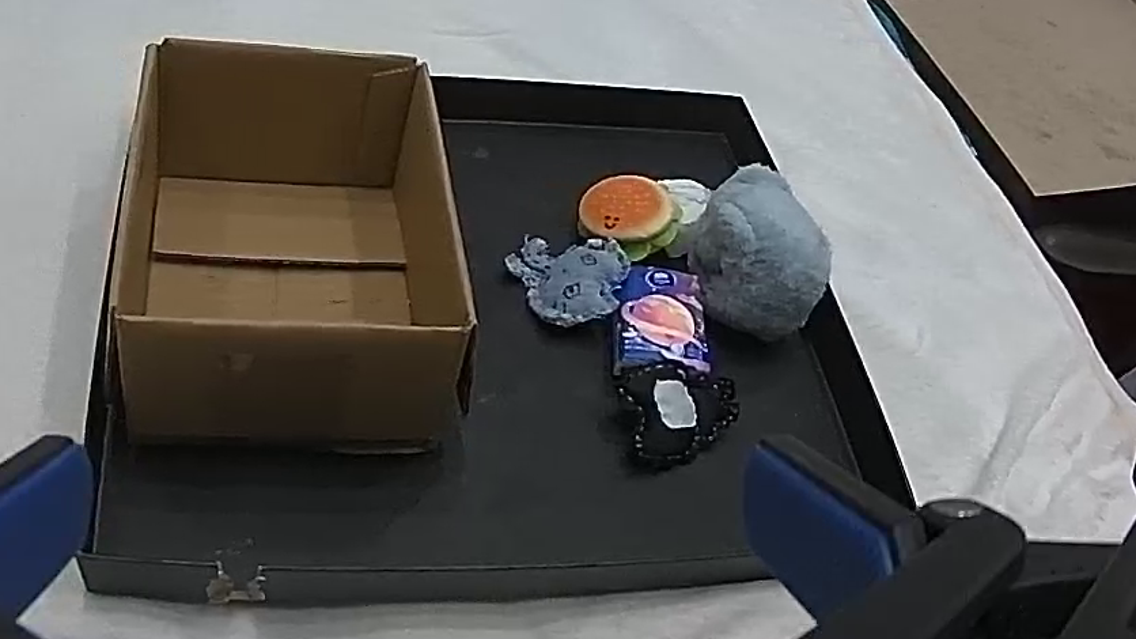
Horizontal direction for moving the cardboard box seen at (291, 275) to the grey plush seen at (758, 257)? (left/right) right
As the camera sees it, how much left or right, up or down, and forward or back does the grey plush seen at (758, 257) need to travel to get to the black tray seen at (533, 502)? 13.2 cm to the left, 11.8 cm down, 5.5 cm back
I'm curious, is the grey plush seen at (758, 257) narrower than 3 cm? no
